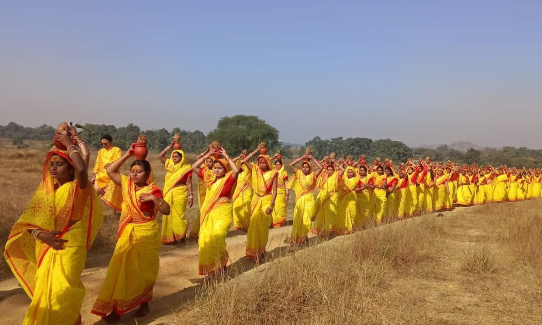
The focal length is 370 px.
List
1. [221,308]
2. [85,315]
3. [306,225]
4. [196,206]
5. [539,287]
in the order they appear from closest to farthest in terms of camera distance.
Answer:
[221,308], [85,315], [539,287], [306,225], [196,206]

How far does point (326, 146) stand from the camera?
229 feet

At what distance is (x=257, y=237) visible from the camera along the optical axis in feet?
22.7

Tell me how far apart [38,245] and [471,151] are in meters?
62.4

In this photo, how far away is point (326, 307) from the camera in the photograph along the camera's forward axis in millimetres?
4168

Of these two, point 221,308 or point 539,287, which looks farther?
point 539,287

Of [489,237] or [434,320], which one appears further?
[489,237]

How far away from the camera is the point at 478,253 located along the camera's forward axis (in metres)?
6.63

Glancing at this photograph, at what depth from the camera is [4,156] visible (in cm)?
2557

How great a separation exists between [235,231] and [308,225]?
270cm

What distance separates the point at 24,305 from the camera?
482 centimetres

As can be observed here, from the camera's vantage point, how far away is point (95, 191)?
4027 mm

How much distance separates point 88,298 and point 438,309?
4671 millimetres

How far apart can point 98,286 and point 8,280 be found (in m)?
1.63

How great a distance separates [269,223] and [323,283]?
2.66 metres

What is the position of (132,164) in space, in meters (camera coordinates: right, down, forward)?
(-1.63, 0.03, 4.38)

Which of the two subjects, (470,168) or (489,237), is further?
(470,168)

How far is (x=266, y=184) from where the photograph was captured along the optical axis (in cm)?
734

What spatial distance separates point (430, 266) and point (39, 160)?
86.1 ft

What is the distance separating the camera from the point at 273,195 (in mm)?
7113

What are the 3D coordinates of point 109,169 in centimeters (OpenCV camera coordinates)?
(-195, 8, 448)

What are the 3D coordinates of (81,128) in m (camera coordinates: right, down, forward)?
(-2.13, -0.39, 4.18)

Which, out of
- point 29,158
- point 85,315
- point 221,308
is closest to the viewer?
point 221,308
